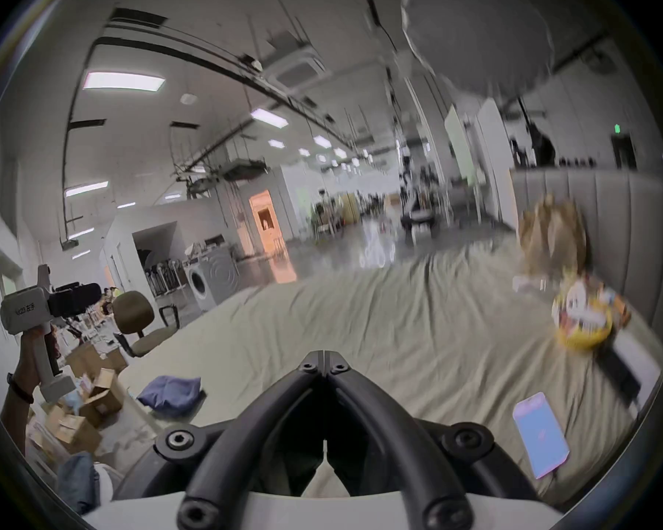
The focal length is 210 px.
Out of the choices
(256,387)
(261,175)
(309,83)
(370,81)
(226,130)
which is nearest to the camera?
(256,387)

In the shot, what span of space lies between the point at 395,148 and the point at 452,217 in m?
4.064

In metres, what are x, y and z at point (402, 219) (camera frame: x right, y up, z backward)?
(1.467, 0.927, -4.103)

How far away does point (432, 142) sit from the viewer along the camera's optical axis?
15.082ft

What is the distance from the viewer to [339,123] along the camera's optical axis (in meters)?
6.609

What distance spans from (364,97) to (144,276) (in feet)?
30.880

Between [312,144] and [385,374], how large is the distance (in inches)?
313.80

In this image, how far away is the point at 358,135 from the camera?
6.660 metres

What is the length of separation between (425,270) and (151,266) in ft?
26.211

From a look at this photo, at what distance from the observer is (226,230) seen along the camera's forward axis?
7.571 meters

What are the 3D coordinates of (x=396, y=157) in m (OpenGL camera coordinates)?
(2.290, 3.738, -6.511)

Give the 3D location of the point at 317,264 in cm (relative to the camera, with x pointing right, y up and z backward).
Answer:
(-25.9, 1.7, -391.6)

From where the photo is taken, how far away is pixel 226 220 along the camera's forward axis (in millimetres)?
7417

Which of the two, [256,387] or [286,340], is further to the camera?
[286,340]

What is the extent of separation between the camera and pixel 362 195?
7104mm

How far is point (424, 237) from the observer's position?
332.2 cm

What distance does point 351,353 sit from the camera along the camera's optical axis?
0.533 metres

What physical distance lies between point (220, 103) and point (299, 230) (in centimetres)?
513.3

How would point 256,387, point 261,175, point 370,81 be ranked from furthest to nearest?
point 261,175
point 370,81
point 256,387

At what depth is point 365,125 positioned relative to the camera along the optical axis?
255.15 inches

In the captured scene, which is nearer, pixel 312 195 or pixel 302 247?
pixel 302 247

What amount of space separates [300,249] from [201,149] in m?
5.675

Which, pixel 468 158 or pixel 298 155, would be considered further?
pixel 298 155
